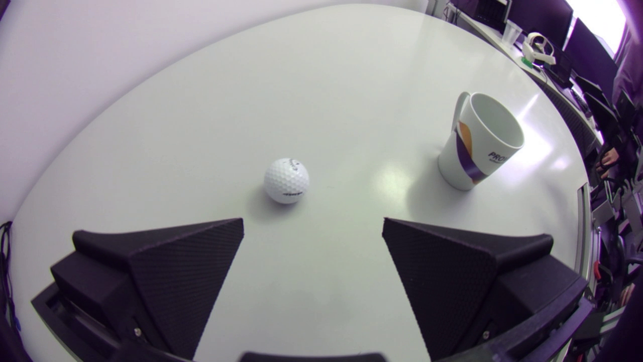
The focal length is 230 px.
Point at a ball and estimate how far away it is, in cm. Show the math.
Location: (286, 181)
Edge pixels: (263, 181), (309, 181)
Size in pixels = 309 - 263 = 46 px
Real size ≈ 4.2 cm
Distance from the camera = focal length · real size / size in pixels = 230 · 4.2 / 46 = 21.0 cm
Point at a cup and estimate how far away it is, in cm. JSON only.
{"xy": [479, 143], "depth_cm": 18.0}
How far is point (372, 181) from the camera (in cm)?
24.6
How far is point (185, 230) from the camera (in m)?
0.069
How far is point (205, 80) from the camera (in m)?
0.343
